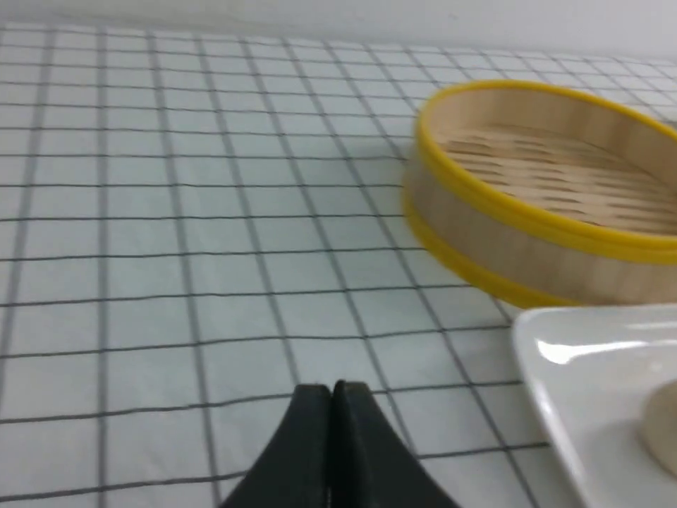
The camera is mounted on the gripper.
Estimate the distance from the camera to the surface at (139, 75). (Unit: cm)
59.3 cm.
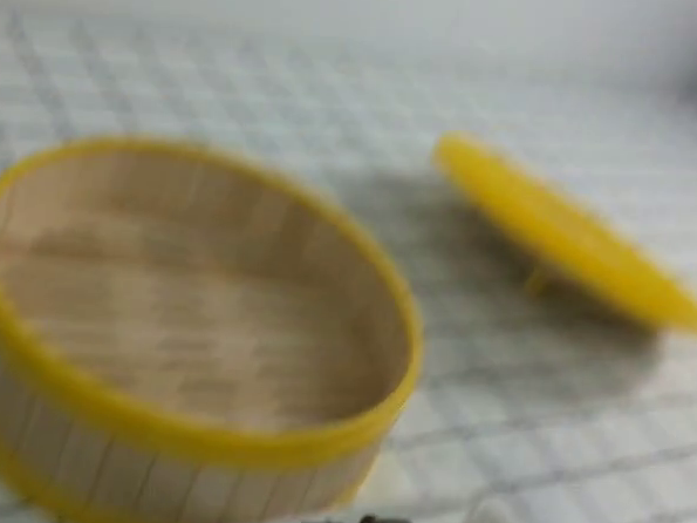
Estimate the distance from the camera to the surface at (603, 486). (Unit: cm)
61.7 cm.
